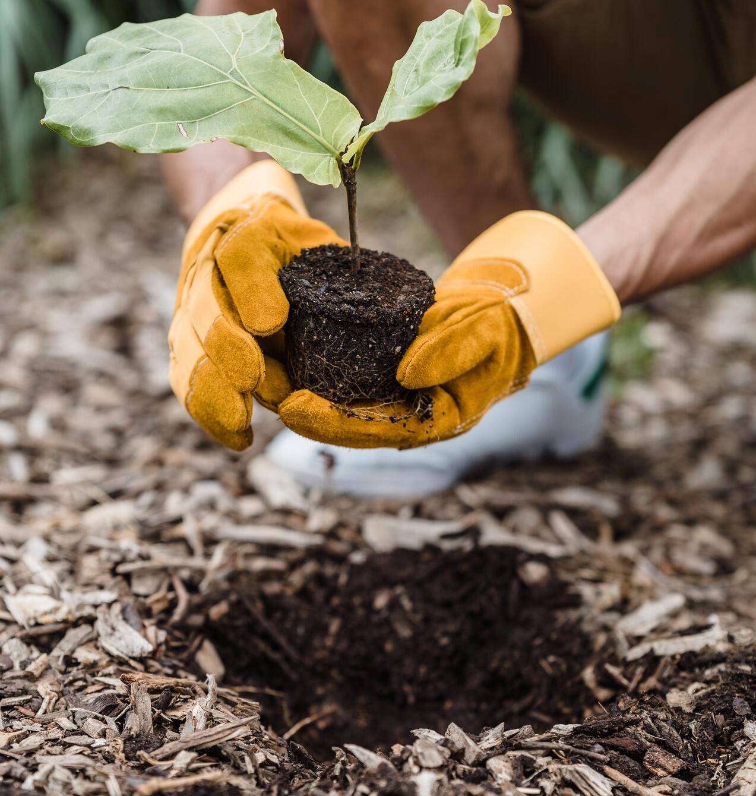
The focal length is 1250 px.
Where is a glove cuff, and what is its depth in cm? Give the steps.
Position in the image: (552, 280)
Endpoints: (505, 218), (590, 334)
Size in pixels = √((590 − 505)² + (334 − 218)²) = 144 px
True size ≈ 9.7 cm
Distance = focal length × true size ÷ size in pixels = 1250 × 9.7 ÷ 144 = 84.2 cm
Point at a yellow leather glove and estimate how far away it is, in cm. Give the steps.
Position in the image: (479, 335)
Endpoints: (331, 442), (587, 252)
Size in pixels = √((587 − 331)² + (442 − 252)²) = 319 px
True size ≈ 21.2 cm
Distance = focal length × true size ÷ size in pixels = 1250 × 21.2 ÷ 319 = 83.1 cm
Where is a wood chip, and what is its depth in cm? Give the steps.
Position in the image: (680, 643)
Endpoints: (625, 657), (724, 631)
Size in pixels = √((724 − 625)² + (657 − 631)²) = 102 px
True size ≈ 7.2 cm
Distance = focal length × true size ÷ size in pixels = 1250 × 7.2 ÷ 102 = 88.2 cm
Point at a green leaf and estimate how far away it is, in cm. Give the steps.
Position in the image: (200, 92)
Endpoints: (37, 73), (360, 116)
Size in pixels = √((360 − 37)² + (116 − 73)²) = 326 px
True size ≈ 19.7 cm
Distance = focal length × true size ÷ size in pixels = 1250 × 19.7 ÷ 326 = 75.5 cm
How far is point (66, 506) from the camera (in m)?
1.034
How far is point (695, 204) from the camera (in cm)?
90.3
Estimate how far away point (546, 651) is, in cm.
89.5
